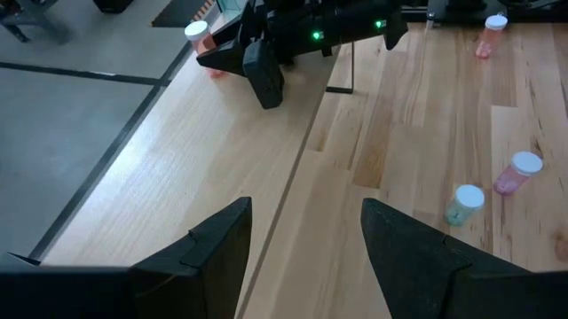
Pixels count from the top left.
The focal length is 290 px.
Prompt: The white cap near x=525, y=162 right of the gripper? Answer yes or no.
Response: yes

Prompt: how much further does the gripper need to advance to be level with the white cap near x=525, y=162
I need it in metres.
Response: roughly 0.186 m

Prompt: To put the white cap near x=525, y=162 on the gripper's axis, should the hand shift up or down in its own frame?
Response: down

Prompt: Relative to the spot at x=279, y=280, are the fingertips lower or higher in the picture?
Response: higher

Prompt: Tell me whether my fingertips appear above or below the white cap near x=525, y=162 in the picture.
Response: below

